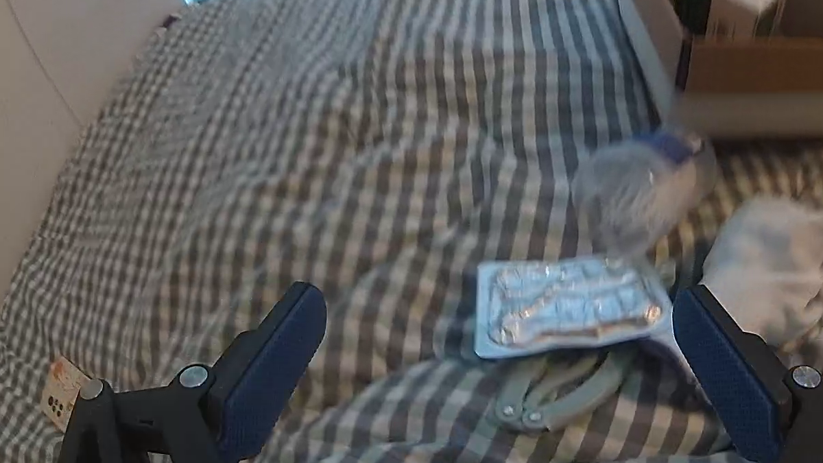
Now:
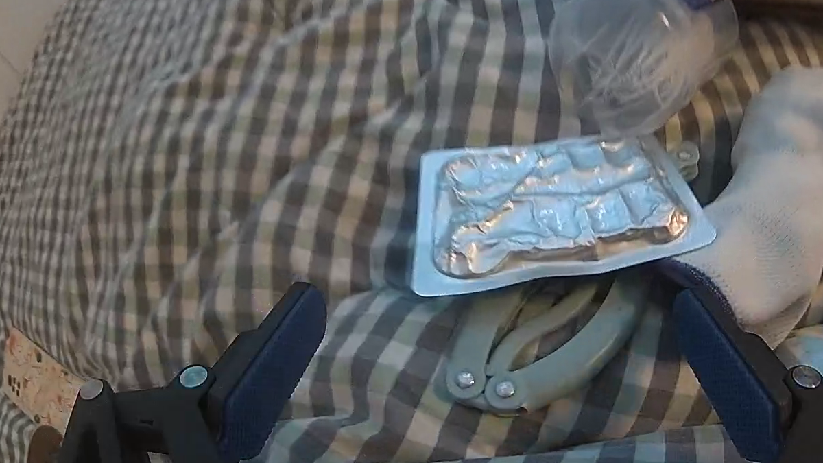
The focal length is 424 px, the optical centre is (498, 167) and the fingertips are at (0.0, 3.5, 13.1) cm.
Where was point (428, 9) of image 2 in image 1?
[480, 151]
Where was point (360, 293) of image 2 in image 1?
[427, 360]
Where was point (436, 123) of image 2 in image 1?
[488, 243]
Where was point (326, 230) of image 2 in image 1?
[402, 314]
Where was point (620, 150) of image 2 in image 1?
[618, 267]
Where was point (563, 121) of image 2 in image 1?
[580, 243]
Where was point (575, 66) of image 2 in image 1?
[590, 203]
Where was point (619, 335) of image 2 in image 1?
[612, 385]
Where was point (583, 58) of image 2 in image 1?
[596, 198]
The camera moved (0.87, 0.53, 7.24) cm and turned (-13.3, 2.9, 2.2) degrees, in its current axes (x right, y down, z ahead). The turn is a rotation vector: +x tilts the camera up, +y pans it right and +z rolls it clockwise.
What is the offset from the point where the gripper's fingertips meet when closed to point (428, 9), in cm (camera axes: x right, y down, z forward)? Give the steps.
In image 1: (480, 151)
Lens distortion: too large to triangulate
Depth by eye: about 22.3 cm
Right of the camera: about -3.9 cm
Down from the camera: about -8.8 cm
From the fingertips = (right, down, depth) - fingertips = (-3.9, -8.8, 22.3) - (0.0, 3.5, 13.1) = (-3.9, -12.3, 9.2) cm
Between the fingers? no
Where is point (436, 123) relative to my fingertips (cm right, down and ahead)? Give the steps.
In image 1: (488, 243)
Lens distortion: small
Without the rotation = (488, 243) rotated by (13.3, -2.9, -2.2) degrees = (468, 145)
Parallax in x = 468 - 436 = 32 px
Pixels from centre = 468 - 498 = -30 px
Depth = (focal length * move right - pixels from centre * move ahead) / parallax = (424 * 0.87 - (-30) * 7.24) / 32 = (368.88 - (-217.2)) / 32 = 586.08 / 32 = 18.3 cm
Right of the camera = (x - centre x) * depth / focal length = (436 - 498) * 18.3 / 424 = -2.7 cm
Down from the camera = (y - centre y) * depth / focal length = (123 - 167) * 18.3 / 424 = -1.9 cm
From the fingertips = (right, down, depth) - fingertips = (-2.7, -1.9, 18.3) - (0.0, 3.5, 13.1) = (-2.7, -5.4, 5.2) cm
Between the fingers? no
